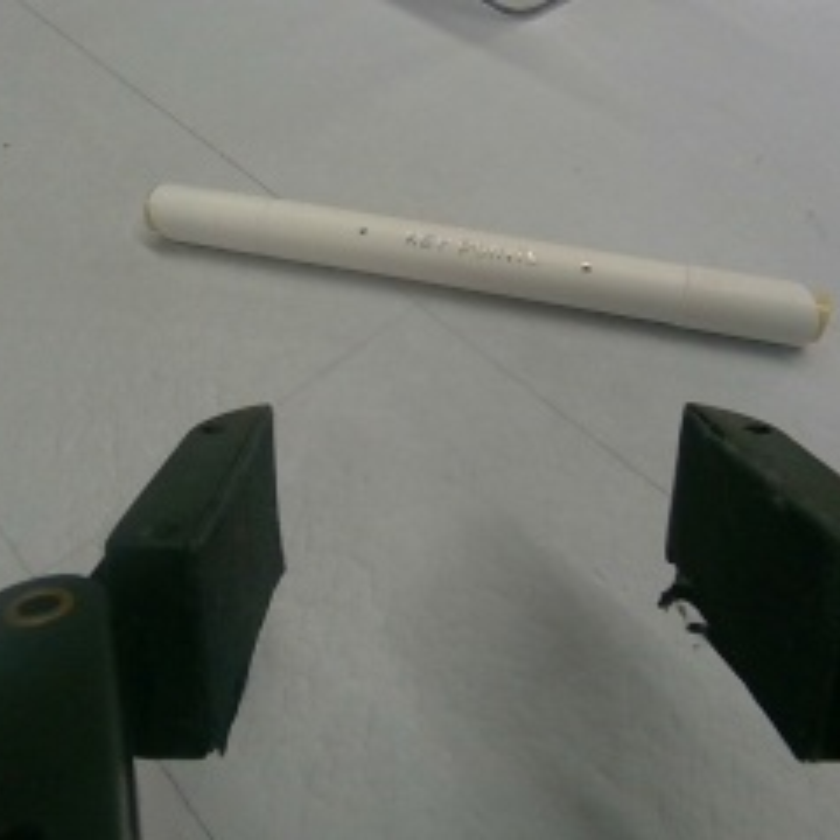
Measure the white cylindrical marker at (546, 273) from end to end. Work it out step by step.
Real span ~ 14.6 cm
Edges: (144, 206), (827, 320)
Span in the image = sqrt((827 - 144)**2 + (320 - 206)**2) = 692 px
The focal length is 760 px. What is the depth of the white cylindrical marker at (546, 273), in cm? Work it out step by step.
Distance from the camera = focal length * real span / span in the image = 760 * 14.6 / 692 = 16.0 cm
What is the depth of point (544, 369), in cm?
15.6
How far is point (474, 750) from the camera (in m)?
0.12
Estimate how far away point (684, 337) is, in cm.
16.0
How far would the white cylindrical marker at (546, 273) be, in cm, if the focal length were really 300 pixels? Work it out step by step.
Distance from the camera = focal length * real span / span in the image = 300 * 14.6 / 692 = 6.3 cm
